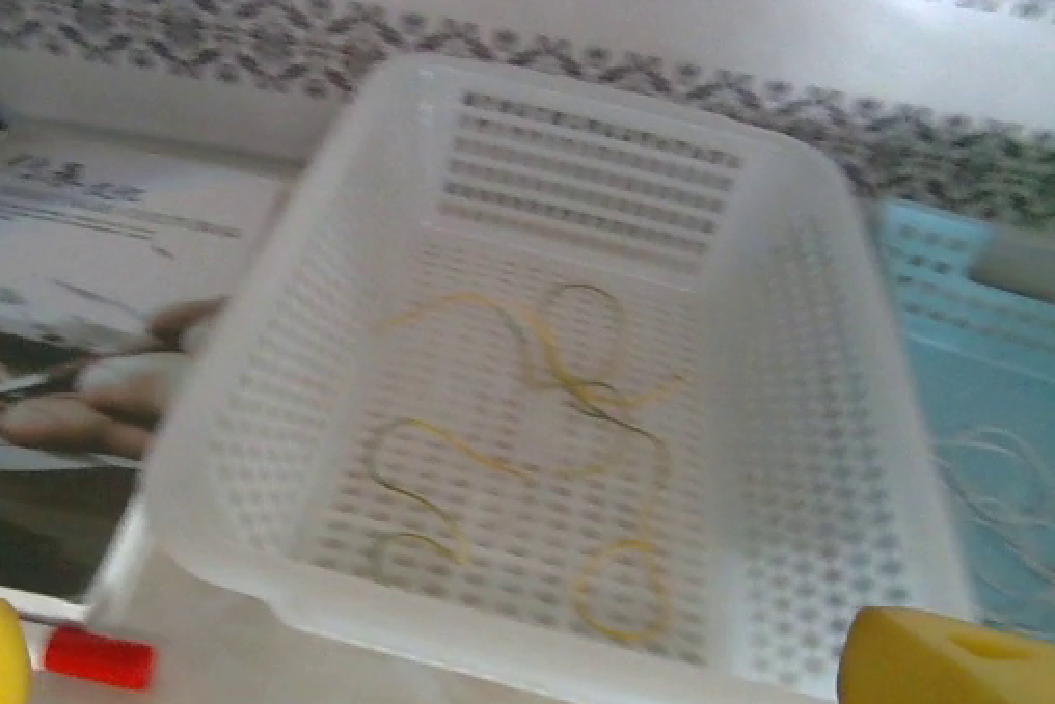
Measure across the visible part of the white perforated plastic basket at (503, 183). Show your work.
True size ≈ 26.4 cm
Opposite edges: (238, 300), (940, 488)
Size in pixels = √((940 - 238)² + (488 - 300)²) = 727 px
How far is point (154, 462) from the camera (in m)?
0.253
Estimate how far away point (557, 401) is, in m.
0.427
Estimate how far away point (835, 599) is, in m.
0.300
